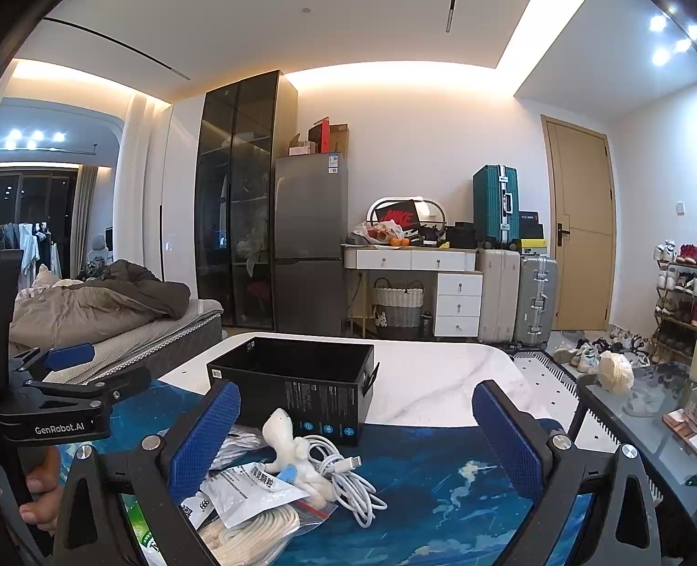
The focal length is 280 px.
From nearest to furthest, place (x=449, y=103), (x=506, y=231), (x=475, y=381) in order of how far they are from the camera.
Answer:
(x=475, y=381) < (x=506, y=231) < (x=449, y=103)

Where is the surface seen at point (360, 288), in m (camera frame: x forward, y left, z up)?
(2.260, -0.094, -0.048)

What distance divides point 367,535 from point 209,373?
22.7cm

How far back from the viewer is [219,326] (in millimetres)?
1265

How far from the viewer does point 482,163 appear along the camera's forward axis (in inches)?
82.78

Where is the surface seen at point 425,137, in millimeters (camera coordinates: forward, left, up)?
(2158, -655, 1276)

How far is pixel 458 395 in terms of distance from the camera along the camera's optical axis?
0.34m

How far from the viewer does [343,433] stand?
0.806 ft

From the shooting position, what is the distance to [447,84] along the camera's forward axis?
202.3 cm

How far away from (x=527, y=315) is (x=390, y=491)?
2.04 m

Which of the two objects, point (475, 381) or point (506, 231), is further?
point (506, 231)

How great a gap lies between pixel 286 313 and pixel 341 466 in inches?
76.26

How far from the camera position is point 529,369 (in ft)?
4.86

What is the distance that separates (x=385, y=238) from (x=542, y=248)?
4.067ft

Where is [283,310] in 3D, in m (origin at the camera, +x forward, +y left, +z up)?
(2.056, 0.486, -0.197)

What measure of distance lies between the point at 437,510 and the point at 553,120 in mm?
3148

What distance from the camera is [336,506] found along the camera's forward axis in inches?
6.38

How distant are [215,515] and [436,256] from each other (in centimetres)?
191.0

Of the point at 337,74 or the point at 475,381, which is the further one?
the point at 337,74

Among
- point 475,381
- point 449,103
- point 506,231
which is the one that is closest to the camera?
point 475,381

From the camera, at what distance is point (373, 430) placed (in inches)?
10.76

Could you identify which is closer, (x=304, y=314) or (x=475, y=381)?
(x=475, y=381)

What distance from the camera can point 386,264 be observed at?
1943 mm
